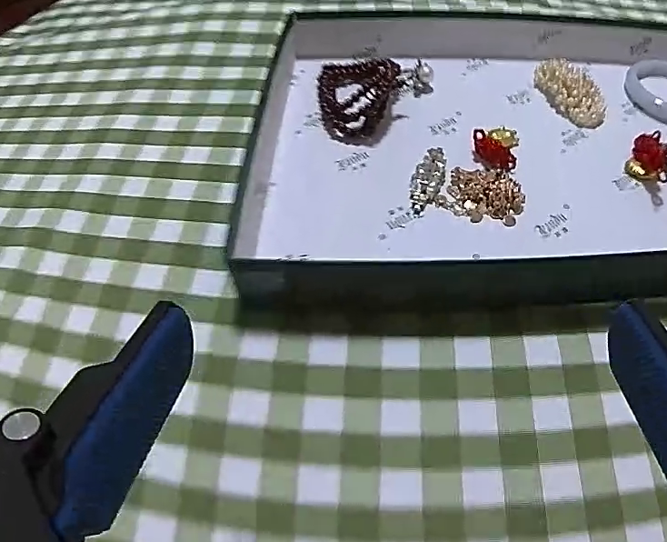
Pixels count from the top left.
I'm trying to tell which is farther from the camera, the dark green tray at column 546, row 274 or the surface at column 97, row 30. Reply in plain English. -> Depth comparison of the dark green tray at column 546, row 274 and the surface at column 97, row 30: the farther is the surface at column 97, row 30.
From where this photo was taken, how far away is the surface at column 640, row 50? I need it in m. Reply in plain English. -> The surface at column 640, row 50 has a depth from the camera of 0.334 meters.
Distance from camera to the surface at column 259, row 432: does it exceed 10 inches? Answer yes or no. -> No
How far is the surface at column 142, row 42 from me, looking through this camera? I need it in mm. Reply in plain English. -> The surface at column 142, row 42 has a depth from the camera of 391 millimeters.
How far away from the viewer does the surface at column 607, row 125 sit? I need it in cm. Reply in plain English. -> The camera sees the surface at column 607, row 125 at a depth of 30.0 centimeters.
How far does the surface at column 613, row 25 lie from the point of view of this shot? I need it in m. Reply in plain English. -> Measured from the camera, the surface at column 613, row 25 is 0.325 meters away.
